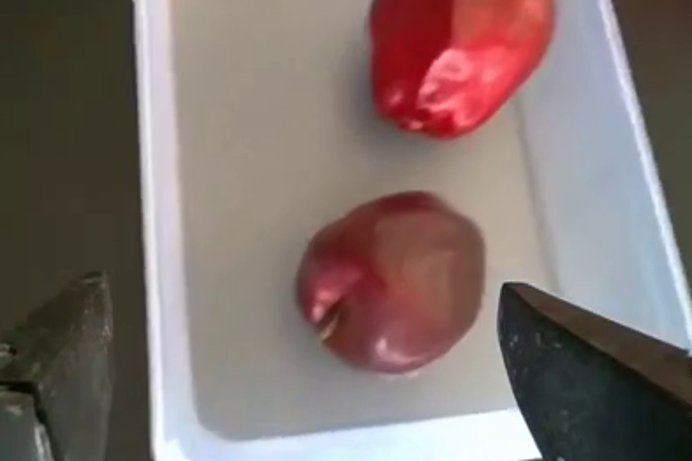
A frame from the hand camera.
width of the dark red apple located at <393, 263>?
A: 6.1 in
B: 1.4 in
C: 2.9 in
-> C
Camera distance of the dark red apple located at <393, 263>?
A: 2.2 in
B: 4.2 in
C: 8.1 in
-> C
